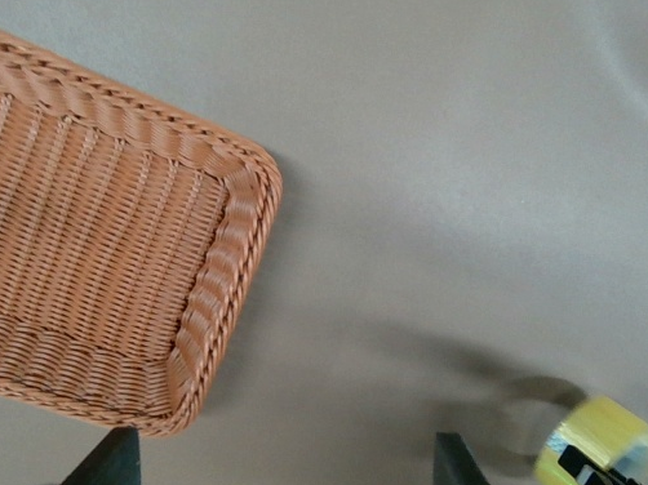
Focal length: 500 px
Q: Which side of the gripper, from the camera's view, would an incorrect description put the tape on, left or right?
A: left
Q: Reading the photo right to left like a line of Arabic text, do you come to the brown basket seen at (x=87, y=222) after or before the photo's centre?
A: after
